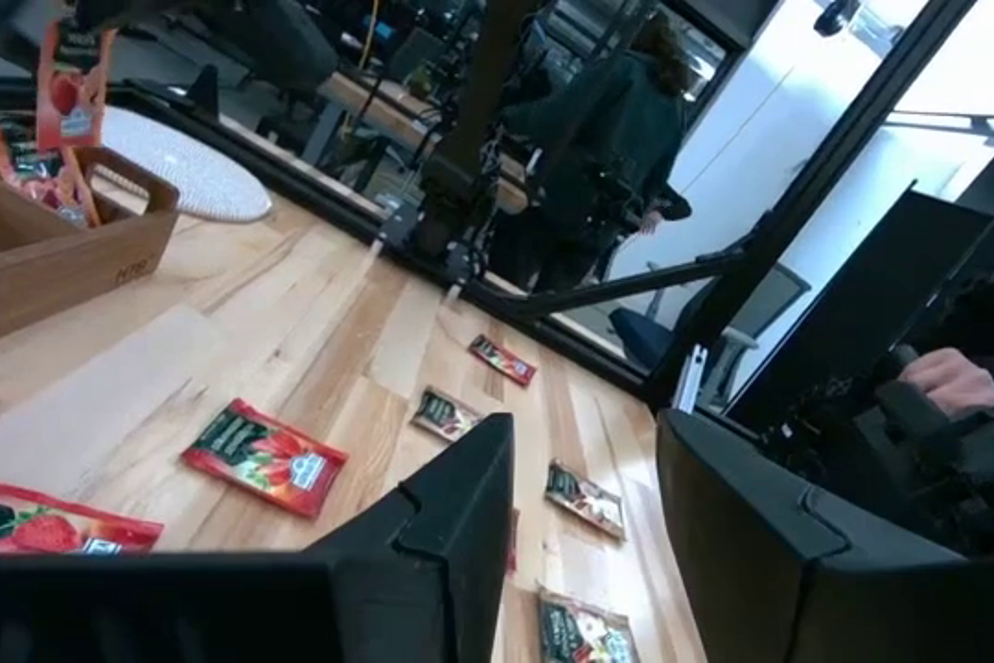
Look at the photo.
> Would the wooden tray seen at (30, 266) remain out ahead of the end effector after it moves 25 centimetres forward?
No
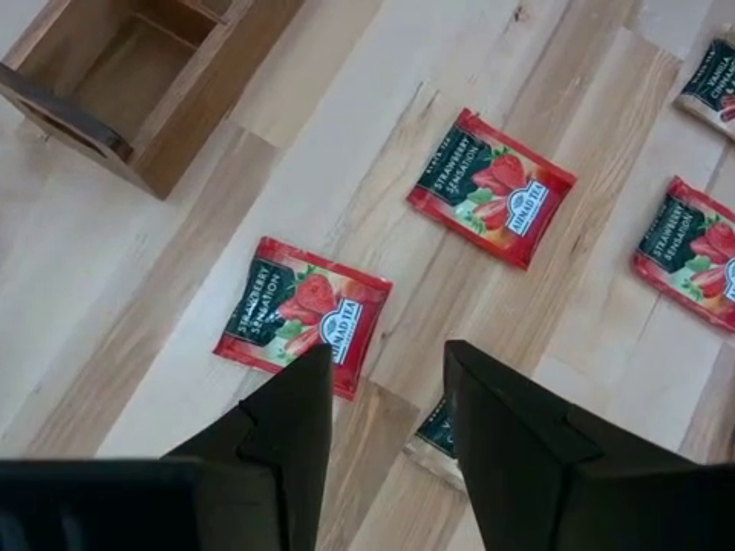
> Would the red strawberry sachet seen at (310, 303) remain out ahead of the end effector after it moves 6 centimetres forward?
Yes
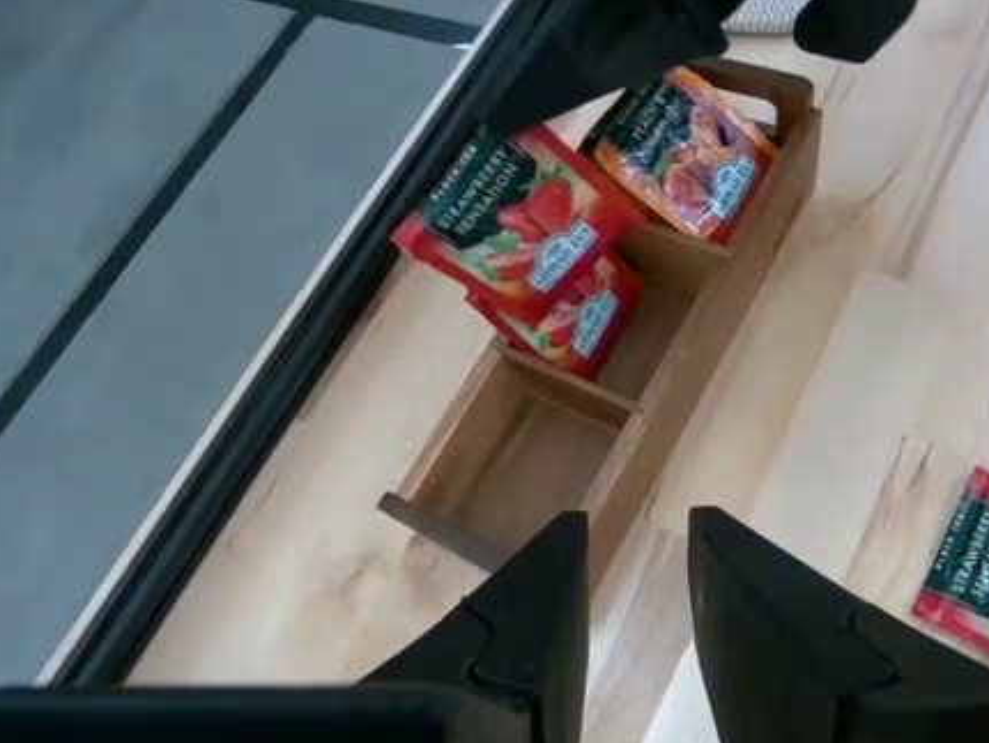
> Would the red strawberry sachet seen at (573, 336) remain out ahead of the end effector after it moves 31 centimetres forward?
No
